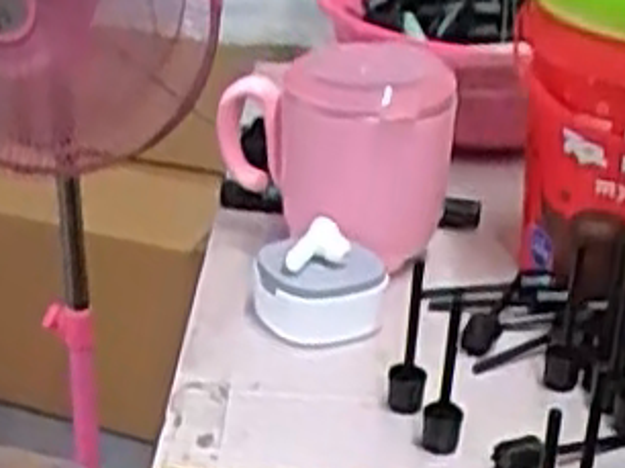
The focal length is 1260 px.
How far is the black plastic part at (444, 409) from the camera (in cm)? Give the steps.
Edge pixels: (459, 301), (434, 454)
True span: about 5.9 cm
Span in pixels = sqrt((459 - 434)^2 + (454 - 301)^2) = 155 px
Distance = focal length * true span / span in pixels = 1260 * 5.9 / 155 = 48.0 cm
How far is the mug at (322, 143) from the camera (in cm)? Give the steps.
Edge pixels: (216, 133), (454, 133)
True span: about 11.3 cm
Span in pixels = 454 - 216 = 238 px
Distance = focal length * true span / span in pixels = 1260 * 11.3 / 238 = 59.8 cm
